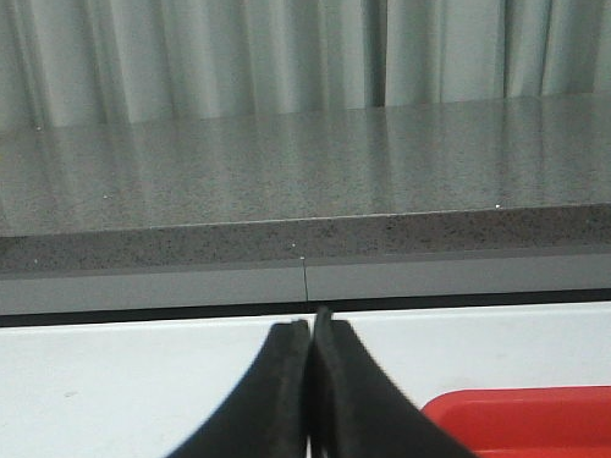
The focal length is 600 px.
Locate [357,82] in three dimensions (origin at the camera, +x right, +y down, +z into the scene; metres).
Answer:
(0.096, -0.270, 1.102)

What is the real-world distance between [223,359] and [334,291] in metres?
0.128

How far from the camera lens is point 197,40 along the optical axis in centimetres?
108.8

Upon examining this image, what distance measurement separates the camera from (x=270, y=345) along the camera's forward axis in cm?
10.9

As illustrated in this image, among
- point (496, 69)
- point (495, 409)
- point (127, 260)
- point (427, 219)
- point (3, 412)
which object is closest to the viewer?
point (495, 409)

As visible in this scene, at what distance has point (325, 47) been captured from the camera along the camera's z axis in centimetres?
110.9

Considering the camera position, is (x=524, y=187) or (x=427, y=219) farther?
(x=524, y=187)

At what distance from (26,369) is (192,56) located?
73.2cm

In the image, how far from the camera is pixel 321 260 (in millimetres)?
556

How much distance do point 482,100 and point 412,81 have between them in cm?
13.1

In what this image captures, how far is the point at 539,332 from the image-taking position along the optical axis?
512 millimetres

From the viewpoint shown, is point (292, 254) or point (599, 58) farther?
point (599, 58)

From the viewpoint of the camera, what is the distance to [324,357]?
0.102m

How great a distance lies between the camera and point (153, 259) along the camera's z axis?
56.7cm

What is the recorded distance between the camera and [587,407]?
0.376 metres

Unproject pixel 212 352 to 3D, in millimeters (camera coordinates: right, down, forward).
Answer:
(-82, 108, 526)

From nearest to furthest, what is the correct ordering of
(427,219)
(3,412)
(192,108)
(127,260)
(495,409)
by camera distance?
(495,409)
(3,412)
(427,219)
(127,260)
(192,108)

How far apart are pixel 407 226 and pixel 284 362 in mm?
447

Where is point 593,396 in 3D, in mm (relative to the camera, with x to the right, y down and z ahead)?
(180, 105, 379)

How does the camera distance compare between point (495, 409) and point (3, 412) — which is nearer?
point (495, 409)

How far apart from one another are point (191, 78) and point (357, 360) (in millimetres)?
1097

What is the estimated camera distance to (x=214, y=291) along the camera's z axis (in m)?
0.580

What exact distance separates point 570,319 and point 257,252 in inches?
11.18
